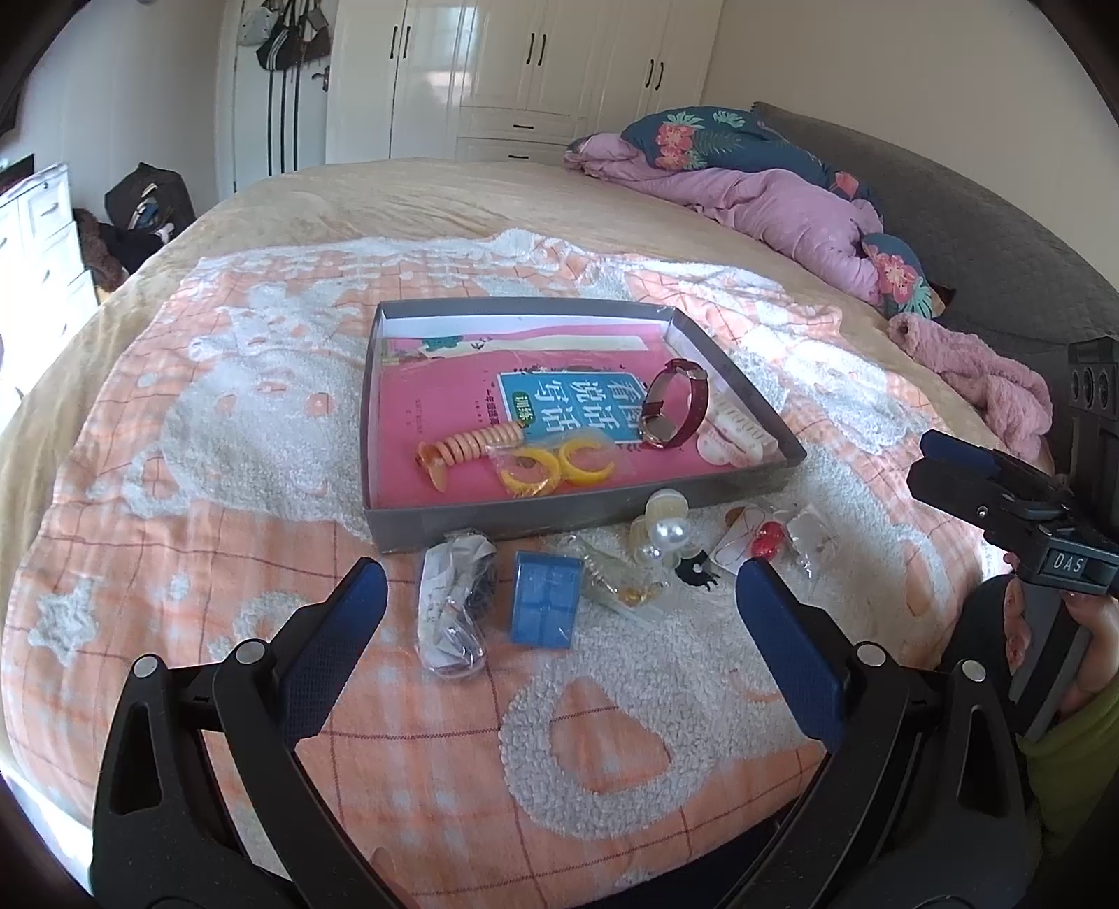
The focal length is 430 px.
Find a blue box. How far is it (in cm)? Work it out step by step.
Position in the image: (546, 607)
Endpoints: (513, 598), (579, 603)
Size in the image = sqrt((579 - 513)^2 + (603 - 598)^2) = 66 px
Actual size: about 3.0 cm
Depth = focal length * actual size / size in the image = 430 * 3.0 / 66 = 19.5 cm
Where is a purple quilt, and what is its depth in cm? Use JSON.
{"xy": [763, 203], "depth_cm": 101.4}
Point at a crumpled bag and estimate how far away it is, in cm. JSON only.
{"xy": [455, 602], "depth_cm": 17.9}
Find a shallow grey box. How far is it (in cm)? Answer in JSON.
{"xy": [581, 519], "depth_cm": 24.4}
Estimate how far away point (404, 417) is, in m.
0.293
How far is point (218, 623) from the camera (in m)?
0.154
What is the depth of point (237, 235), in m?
0.561
